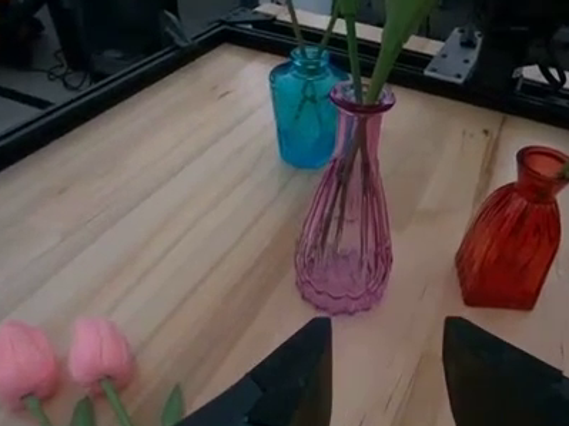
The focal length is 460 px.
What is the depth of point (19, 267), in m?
0.324
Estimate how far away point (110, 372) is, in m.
0.254
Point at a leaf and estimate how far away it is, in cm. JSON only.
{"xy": [173, 408], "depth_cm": 26.1}
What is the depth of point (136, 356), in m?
0.282
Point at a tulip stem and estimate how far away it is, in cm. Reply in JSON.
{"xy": [116, 405], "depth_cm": 25.6}
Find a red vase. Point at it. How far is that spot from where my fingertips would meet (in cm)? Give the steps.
Where the fingertips would meet: pixel (392, 341), depth ≈ 11.0 cm
Red vase: pixel (509, 247), depth ≈ 30.0 cm
Forward = object depth − fingertip depth = 30.0 − 11.0 = 19.0 cm
Right of the fingertips ≈ 9.4 cm
Down from the fingertips ≈ -2.8 cm
Straight-line distance = √(forward² + right² + down²) = √(19.0² + 9.4² + (-2.8)²) = 21.4 cm
